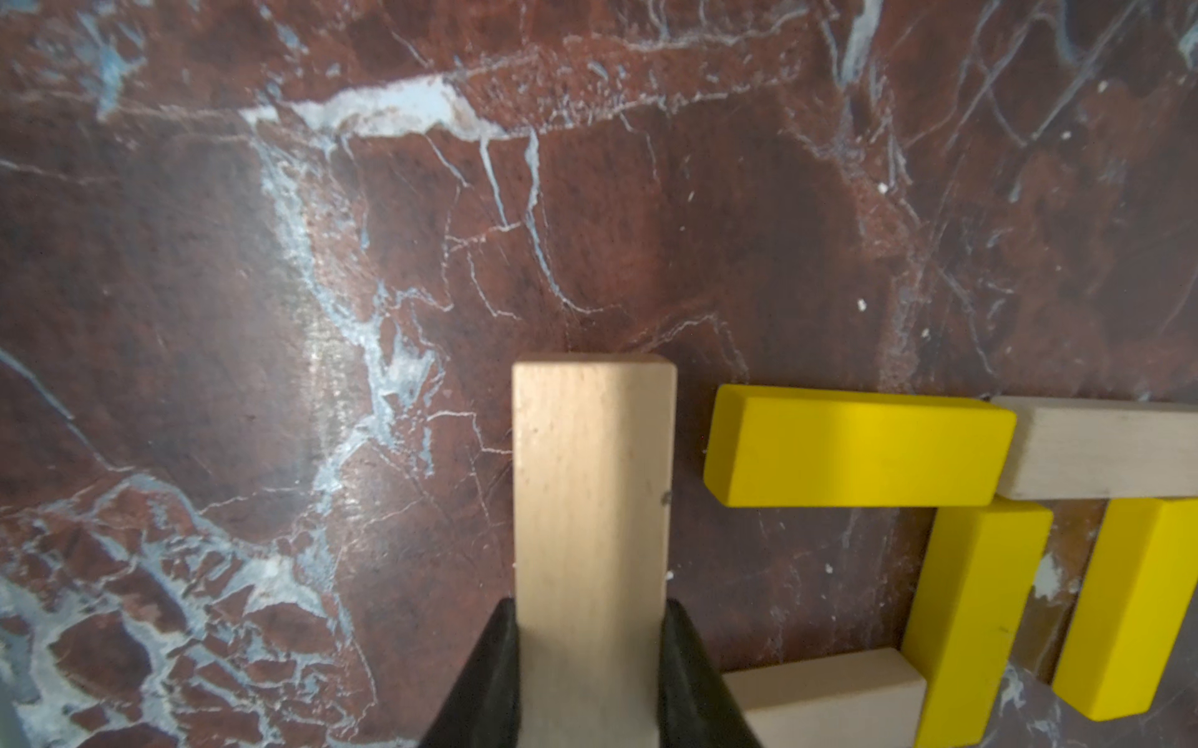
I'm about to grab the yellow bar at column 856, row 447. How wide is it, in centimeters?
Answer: 3.2 cm
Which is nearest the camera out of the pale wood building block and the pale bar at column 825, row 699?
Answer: The pale wood building block
